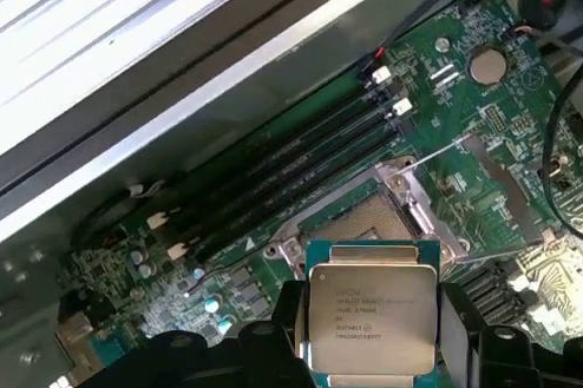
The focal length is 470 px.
Would the small square silver-topped cpu go between two walls 1.7 centimeters apart? Format: JSON
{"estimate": false}
Okay, the motherboard versus the small square silver-topped cpu: which one's closer to the camera? Format: JSON
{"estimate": "small square silver-topped cpu"}
Could you tell me how far apart the small square silver-topped cpu near (373,313) and the motherboard near (417,148) really are in cm? Format: JSON
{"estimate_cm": 14.0}
